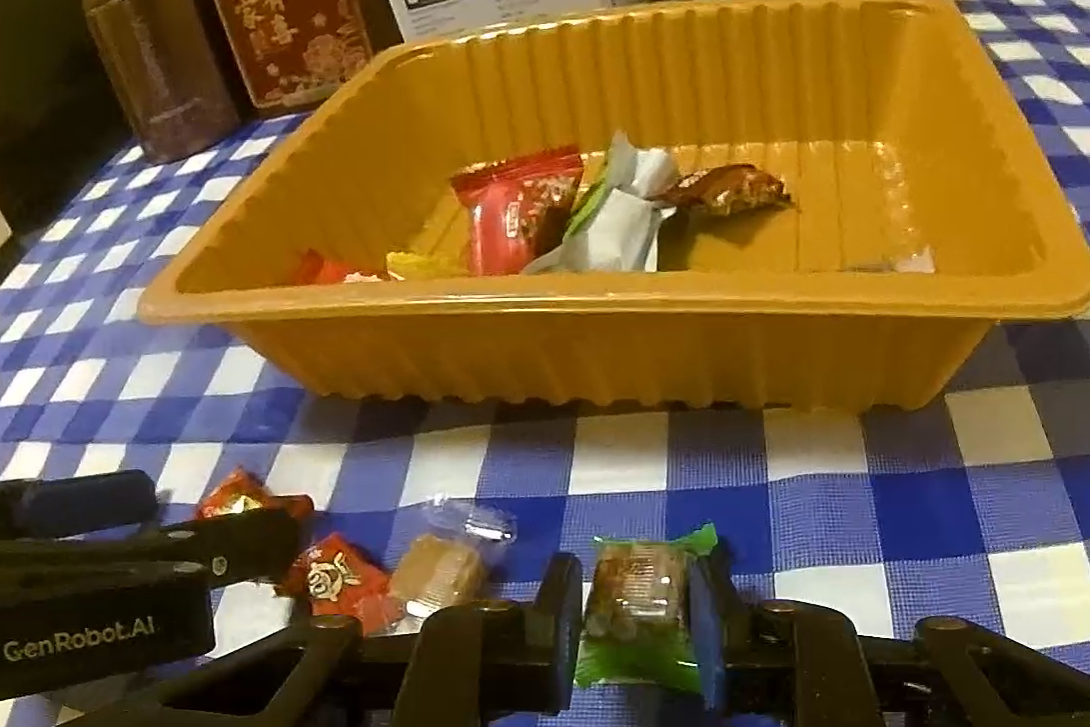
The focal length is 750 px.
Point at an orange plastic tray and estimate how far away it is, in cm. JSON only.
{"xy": [899, 142], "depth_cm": 30.1}
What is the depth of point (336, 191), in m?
0.288
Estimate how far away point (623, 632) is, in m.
0.132
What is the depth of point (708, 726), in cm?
15.4
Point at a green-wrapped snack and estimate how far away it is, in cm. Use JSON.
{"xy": [633, 638], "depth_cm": 13.2}
